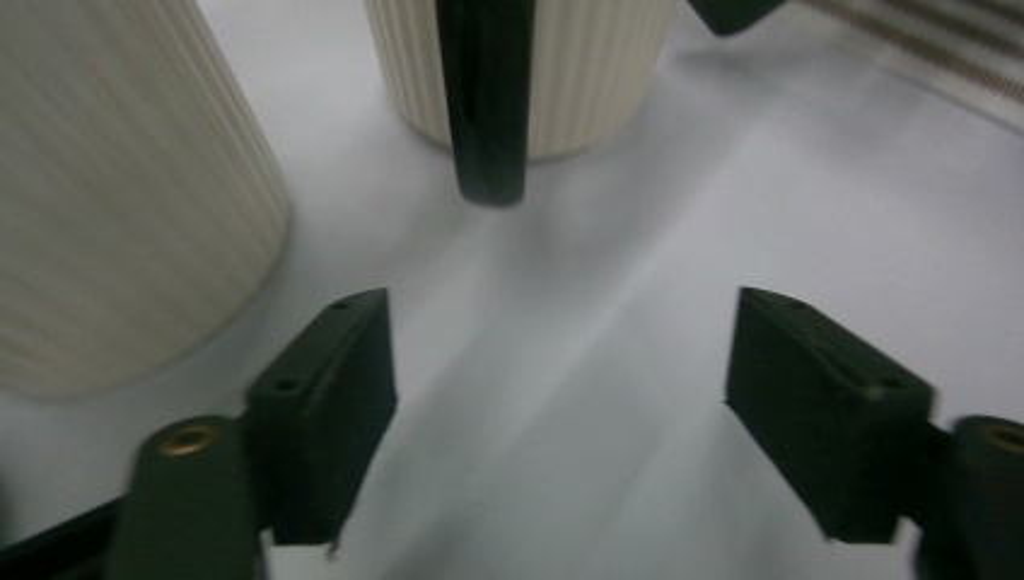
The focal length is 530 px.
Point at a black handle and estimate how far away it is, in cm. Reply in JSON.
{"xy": [484, 27], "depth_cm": 7.9}
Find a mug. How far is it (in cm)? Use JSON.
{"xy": [518, 76], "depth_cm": 8.7}
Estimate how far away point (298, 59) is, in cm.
17.6
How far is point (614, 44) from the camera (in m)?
0.129
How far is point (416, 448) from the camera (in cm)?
11.7
